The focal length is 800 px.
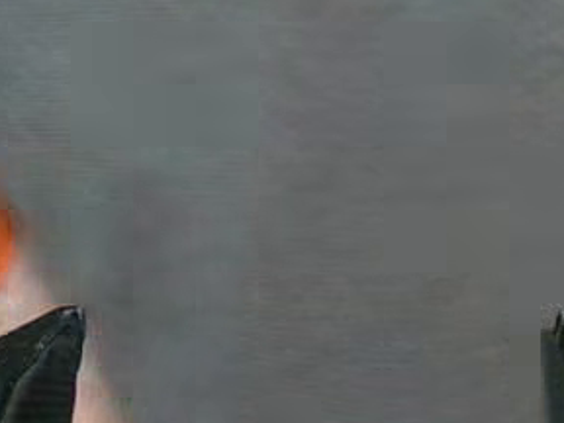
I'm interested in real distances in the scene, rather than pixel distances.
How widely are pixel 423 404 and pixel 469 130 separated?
0.148 ft

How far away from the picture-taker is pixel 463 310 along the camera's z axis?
127 mm

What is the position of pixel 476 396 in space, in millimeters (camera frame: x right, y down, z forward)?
(30, 29, 124)

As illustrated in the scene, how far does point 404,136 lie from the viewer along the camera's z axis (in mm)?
134

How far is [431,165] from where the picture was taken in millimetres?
132

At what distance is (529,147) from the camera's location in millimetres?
129

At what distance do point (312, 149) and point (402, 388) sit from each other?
0.042 meters

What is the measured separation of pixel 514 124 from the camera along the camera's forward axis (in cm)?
13.0

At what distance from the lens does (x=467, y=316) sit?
0.126 m

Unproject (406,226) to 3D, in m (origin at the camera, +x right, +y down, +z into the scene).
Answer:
(0.020, 0.002, 0.131)

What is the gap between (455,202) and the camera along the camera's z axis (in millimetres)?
130

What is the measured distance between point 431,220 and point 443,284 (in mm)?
11

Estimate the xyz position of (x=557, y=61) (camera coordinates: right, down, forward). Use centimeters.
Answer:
(4.5, -2.4, 13.0)

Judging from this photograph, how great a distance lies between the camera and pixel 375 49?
13.8cm

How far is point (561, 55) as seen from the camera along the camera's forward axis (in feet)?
0.428

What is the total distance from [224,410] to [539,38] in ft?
0.267

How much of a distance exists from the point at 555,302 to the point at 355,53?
0.053 metres

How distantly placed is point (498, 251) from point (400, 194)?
1.8 cm
